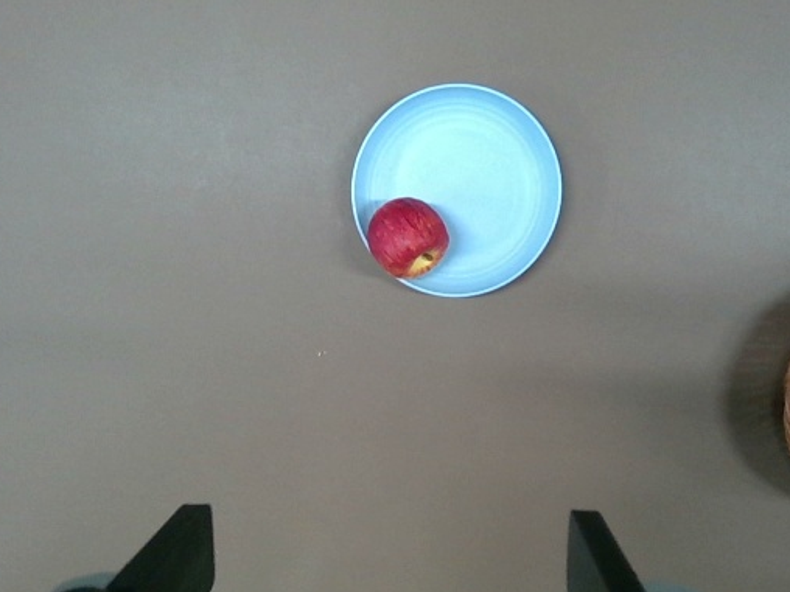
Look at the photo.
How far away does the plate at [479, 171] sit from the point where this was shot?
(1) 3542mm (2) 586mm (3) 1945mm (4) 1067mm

2

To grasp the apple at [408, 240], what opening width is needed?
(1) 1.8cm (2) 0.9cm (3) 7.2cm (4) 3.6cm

3

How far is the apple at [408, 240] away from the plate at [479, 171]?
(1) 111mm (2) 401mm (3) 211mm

1

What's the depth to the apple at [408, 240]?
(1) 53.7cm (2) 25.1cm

1

